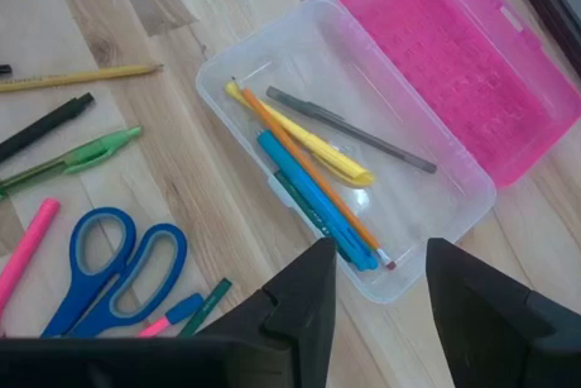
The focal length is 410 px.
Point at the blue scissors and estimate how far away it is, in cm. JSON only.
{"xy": [128, 263], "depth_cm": 27.9}
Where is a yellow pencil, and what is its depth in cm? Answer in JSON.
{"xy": [52, 80], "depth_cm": 29.7}
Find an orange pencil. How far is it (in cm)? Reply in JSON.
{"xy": [273, 125], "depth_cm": 31.3}
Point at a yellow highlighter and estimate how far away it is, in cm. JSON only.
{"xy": [337, 162], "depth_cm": 31.8}
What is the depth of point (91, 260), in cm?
27.7
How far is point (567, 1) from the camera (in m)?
0.41
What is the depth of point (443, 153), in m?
0.33
